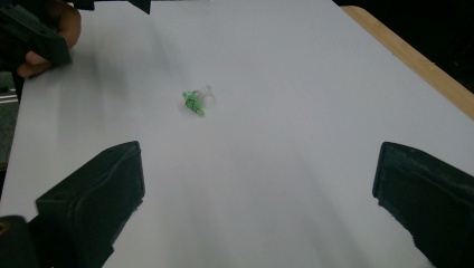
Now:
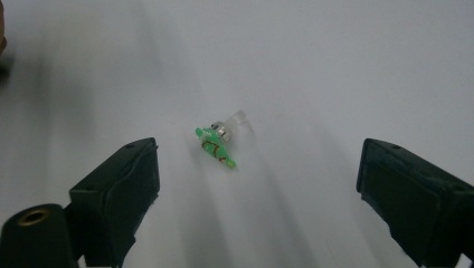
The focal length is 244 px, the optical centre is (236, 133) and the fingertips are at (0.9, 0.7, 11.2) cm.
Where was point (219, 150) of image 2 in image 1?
[196, 103]
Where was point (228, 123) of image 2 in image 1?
[201, 91]
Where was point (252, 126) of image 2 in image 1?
[215, 95]
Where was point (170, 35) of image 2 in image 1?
[170, 43]
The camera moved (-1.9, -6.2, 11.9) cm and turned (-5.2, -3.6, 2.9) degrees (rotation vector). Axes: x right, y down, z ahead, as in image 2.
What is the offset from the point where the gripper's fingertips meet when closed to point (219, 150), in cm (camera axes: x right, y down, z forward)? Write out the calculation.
Same point in image 1: (196, 103)
Lens distortion: small
With the camera's turn undone = (196, 103) rotated by (5.2, 3.6, -2.9) degrees = (209, 82)
Shift in y = 82 − 150 = -68 px
Pixels from centre = 82 − 133 = -51 px
Depth = (focal length × move down − pixels from centre × move ahead) / shift = (244 × (-6.2) − (-51) × 11.9) / (-68) = (-1512.8 − (-606.9)) / (-68) = -905.9 / (-68) = 13.3 cm
Right of the camera = (x − centre x) × depth / focal length = (219 − 236) × 13.3 / 244 = -0.9 cm
Down from the camera = (y − centre y) × depth / focal length = (150 − 133) × 13.3 / 244 = 0.9 cm
Offset = (right, down, depth) − fingertips = (-0.9, 0.9, 13.3) − (0.9, 0.7, 11.2) = (-1.8, 0.2, 2.1) cm
Would closing now pinch that exact spot? no
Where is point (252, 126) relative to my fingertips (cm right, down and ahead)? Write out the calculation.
Same point in image 1: (215, 95)
Lens distortion: small
With the camera's turn undone = (215, 95) rotated by (5.2, 3.6, -2.9) degrees = (228, 73)
Shift in y = 73 − 126 = -53 px
Pixels from centre = 73 − 133 = -60 px
Depth = (focal length × move down − pixels from centre × move ahead) / shift = (244 × (-6.2) − (-60) × 11.9) / (-53) = (-1512.8 − (-714)) / (-53) = -798.8 / (-53) = 15.1 cm
Right of the camera = (x − centre x) × depth / focal length = (252 − 236) × 15.1 / 244 = 1.0 cm
Down from the camera = (y − centre y) × depth / focal length = (126 − 133) × 15.1 / 244 = -0.4 cm
Offset = (right, down, depth) − fingertips = (1.0, -0.4, 15.1) − (0.9, 0.7, 11.2) = (0.1, -1.1, 3.9) cm
Would closing now pinch that exact spot? no
